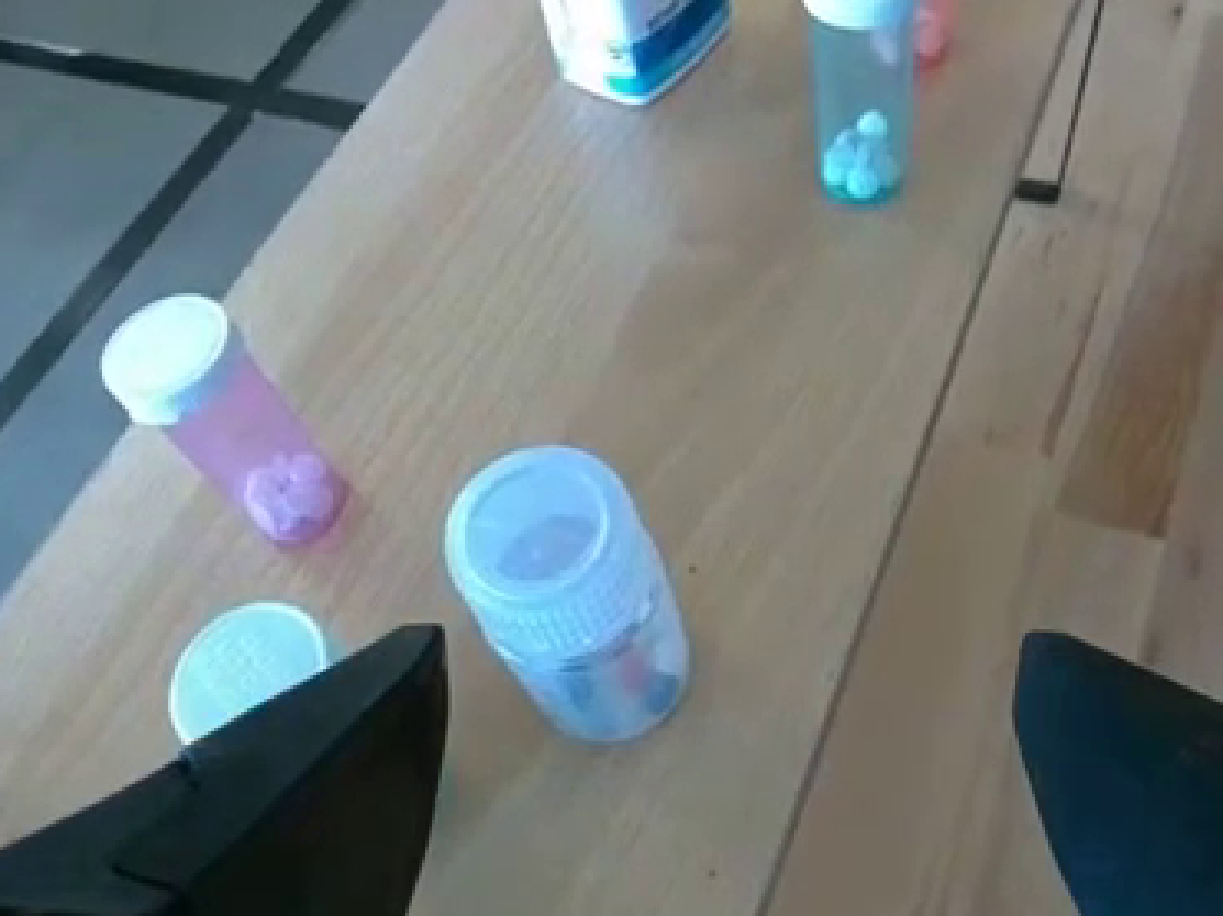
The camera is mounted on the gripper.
How much is the width of the pink bottle located at x=182, y=377 (millimeters)? Answer: 22mm
Range to the pink bottle located at x=182, y=377 (millimeters)? Answer: 200mm
